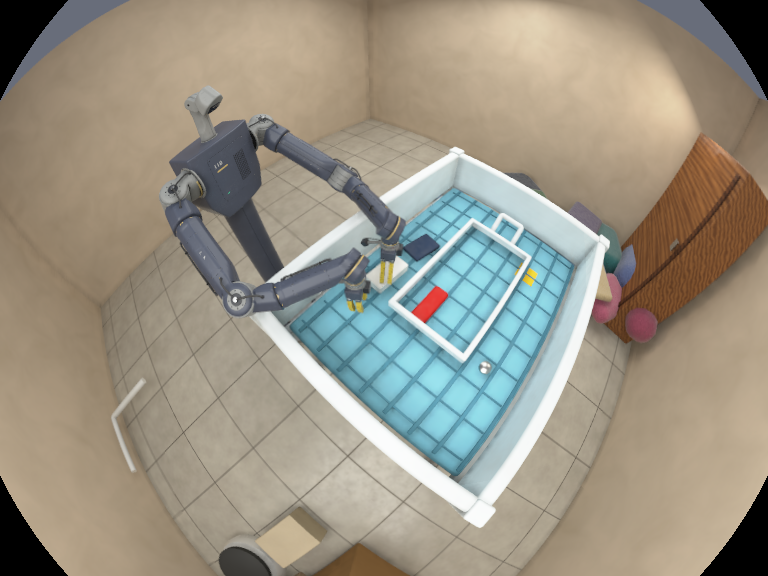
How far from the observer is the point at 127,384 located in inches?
55.13

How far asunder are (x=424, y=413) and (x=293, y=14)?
12.431 feet

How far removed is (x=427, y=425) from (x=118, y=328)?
3117mm

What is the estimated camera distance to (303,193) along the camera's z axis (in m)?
2.569

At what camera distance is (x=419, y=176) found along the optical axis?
113.5cm

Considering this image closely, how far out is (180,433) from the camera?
1.280 meters

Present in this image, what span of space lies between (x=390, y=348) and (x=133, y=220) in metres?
3.060

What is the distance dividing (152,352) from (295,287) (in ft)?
6.966

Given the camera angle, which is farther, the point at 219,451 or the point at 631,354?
the point at 631,354

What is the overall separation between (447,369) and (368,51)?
13.744 feet

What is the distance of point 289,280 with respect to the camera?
2.238 ft

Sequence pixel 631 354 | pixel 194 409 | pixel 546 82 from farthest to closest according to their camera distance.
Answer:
pixel 546 82
pixel 631 354
pixel 194 409

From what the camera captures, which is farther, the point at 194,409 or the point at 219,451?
the point at 194,409

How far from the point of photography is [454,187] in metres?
1.490

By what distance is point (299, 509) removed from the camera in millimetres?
1079

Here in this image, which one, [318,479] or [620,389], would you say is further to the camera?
[620,389]

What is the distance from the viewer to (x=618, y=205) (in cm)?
191.6

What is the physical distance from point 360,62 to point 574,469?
5.143 metres

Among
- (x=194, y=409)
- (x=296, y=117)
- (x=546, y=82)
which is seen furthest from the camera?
(x=296, y=117)

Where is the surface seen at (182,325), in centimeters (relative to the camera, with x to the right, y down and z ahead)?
(-175.0, 32.6, 174.5)

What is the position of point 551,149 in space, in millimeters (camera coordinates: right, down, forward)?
(1872, -1548, 2162)

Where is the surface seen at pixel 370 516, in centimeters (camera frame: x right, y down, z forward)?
(-8.1, 136.8, 111.4)

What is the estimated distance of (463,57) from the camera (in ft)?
6.629
